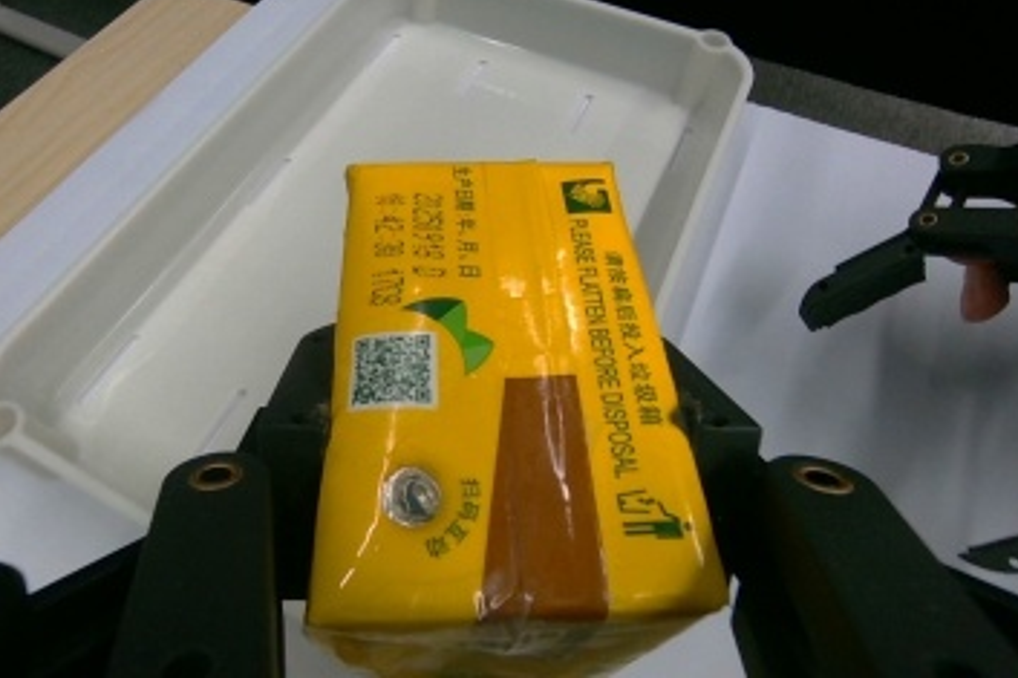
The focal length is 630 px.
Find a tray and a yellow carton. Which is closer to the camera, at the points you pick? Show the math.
Tray: pixel (448, 73), depth ≈ 35.3 cm
Yellow carton: pixel (514, 552), depth ≈ 6.7 cm
Compare the depths: 6.7 < 35.3
Closer to the camera: yellow carton
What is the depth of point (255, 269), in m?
0.286
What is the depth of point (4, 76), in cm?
153.0
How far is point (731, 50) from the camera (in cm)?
31.2
